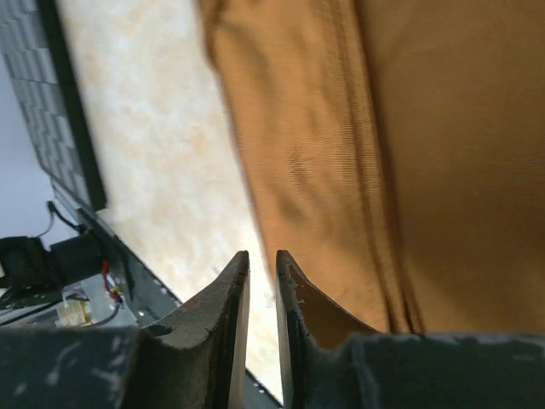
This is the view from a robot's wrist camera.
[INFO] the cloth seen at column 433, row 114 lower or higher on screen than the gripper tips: higher
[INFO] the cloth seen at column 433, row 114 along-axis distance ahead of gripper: 16 millimetres
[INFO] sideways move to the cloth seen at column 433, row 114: 55 millimetres to the right
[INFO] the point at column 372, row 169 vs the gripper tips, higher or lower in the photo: higher
